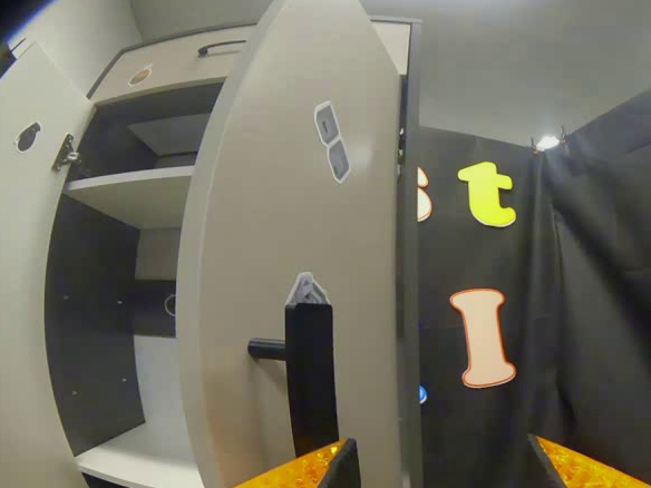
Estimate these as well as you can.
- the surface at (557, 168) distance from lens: 104.6 centimeters
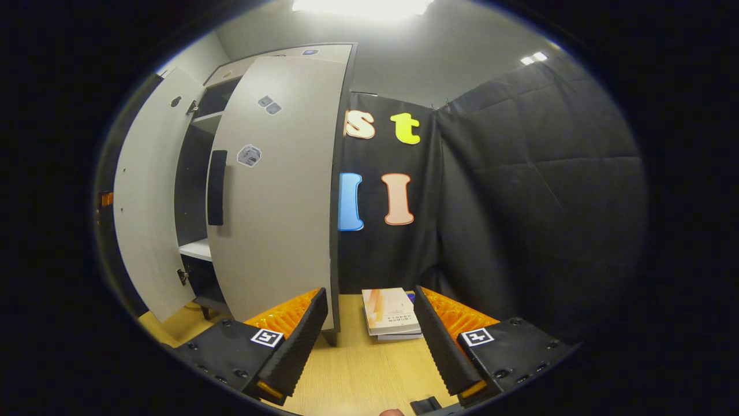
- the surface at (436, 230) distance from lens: 104.1 centimeters
